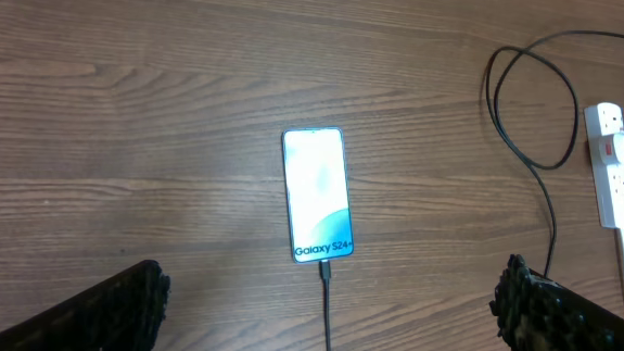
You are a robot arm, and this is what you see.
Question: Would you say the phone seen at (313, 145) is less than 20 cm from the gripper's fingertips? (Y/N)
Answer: N.

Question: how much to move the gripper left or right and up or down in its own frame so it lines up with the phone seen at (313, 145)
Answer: Left 3.0 cm / down 10.6 cm.

